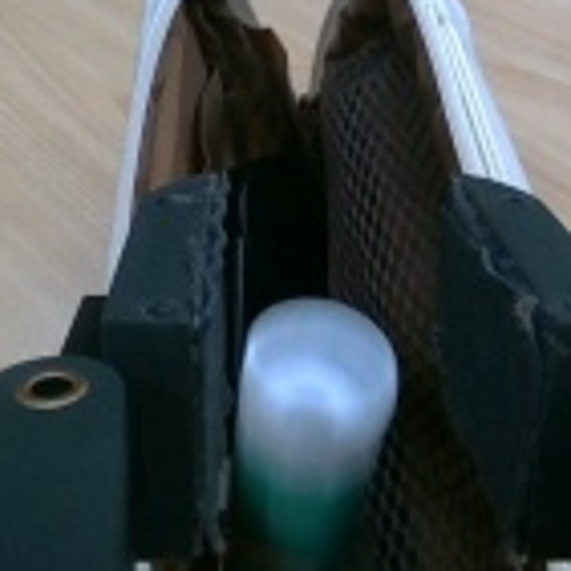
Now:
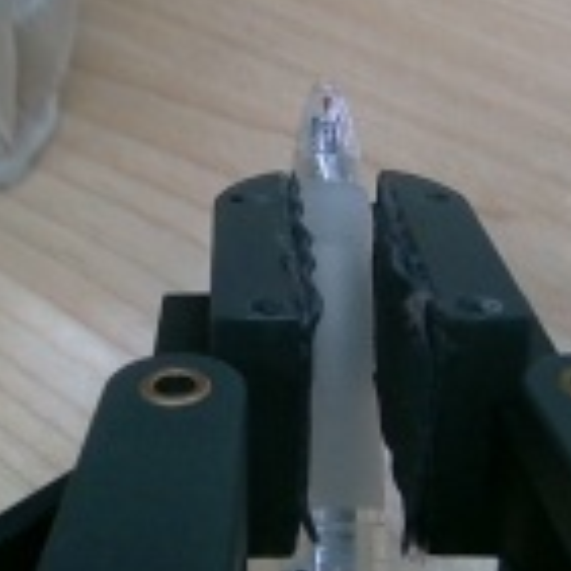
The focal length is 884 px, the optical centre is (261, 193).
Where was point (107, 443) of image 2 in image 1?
on the gripper
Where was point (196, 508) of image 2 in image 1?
on the gripper
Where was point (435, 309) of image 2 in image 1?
on the gripper
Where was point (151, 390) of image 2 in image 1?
on the gripper
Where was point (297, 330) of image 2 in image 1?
on the gripper
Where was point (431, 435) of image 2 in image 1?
on the gripper
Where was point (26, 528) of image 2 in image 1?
on the gripper
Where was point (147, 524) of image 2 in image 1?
on the gripper
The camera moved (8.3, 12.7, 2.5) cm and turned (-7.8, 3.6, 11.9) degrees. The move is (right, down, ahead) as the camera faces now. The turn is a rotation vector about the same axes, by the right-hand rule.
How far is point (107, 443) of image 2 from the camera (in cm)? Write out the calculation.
Match in image 1: it moves with the camera, so can't triangulate
Estimated depth ≈ 6.4 cm
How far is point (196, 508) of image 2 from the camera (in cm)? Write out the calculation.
Match in image 1: it moves with the camera, so can't triangulate
Estimated depth ≈ 5.8 cm
